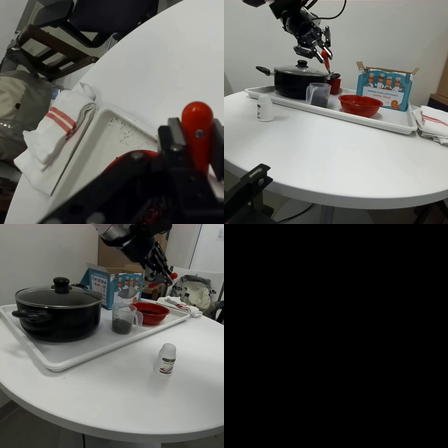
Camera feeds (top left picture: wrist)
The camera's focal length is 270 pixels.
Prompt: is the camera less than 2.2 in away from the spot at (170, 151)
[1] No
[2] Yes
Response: 1

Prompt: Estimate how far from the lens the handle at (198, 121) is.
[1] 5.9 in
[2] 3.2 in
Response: 1

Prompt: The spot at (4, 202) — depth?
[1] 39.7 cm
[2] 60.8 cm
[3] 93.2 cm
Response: 3

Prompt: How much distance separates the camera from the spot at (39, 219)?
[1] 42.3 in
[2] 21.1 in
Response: 2

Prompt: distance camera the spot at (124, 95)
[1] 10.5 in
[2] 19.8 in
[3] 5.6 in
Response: 2

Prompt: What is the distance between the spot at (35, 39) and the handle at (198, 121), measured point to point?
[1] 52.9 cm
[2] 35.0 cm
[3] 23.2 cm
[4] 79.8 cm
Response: 4

